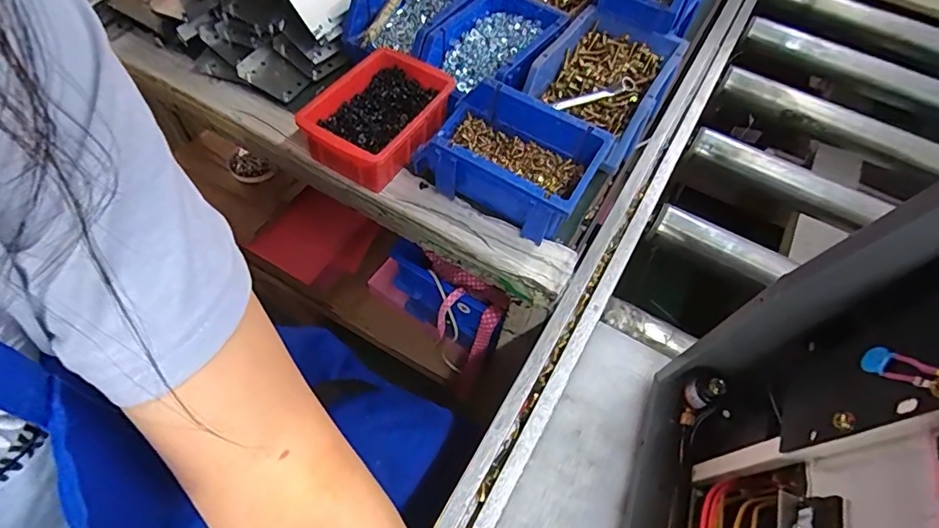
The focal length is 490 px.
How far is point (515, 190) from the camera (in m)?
0.42
